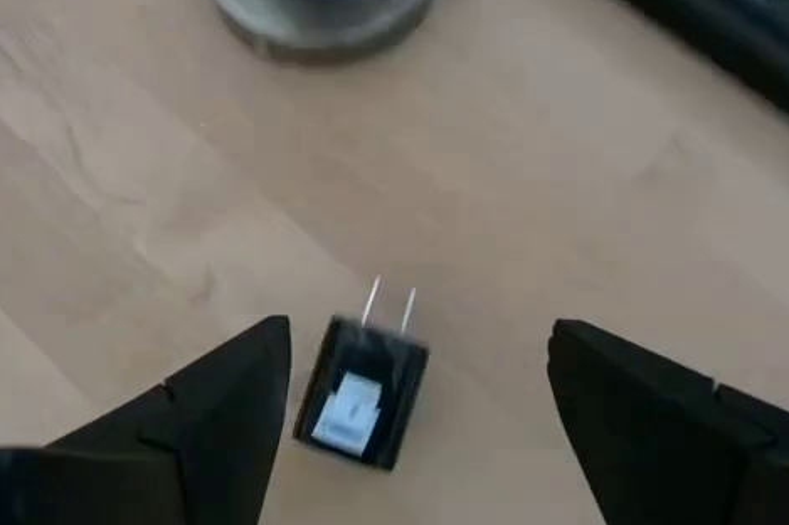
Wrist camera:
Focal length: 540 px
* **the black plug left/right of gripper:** left
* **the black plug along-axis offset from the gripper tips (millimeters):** 33
